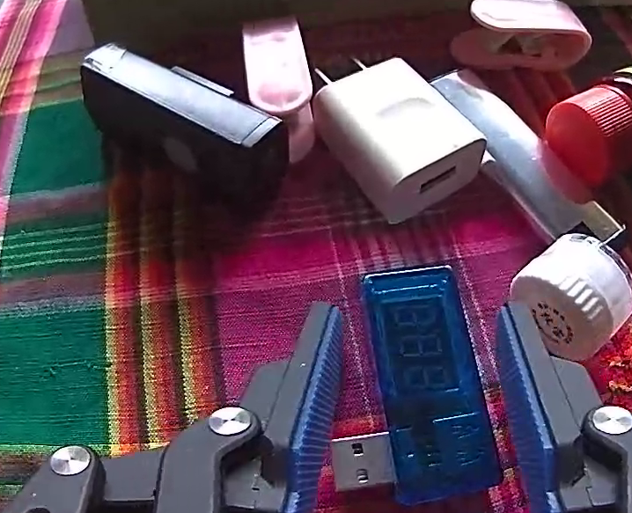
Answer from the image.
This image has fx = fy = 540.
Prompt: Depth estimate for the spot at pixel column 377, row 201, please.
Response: 5.6 in.

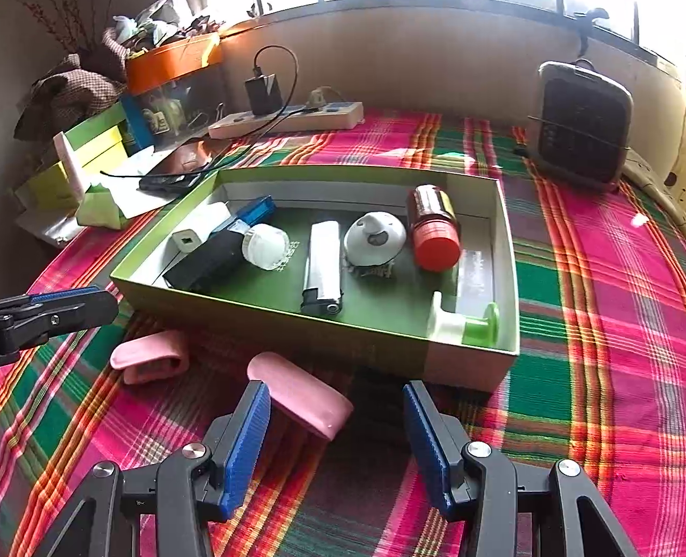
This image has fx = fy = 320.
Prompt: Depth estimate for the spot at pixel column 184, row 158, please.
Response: 14.5 in.

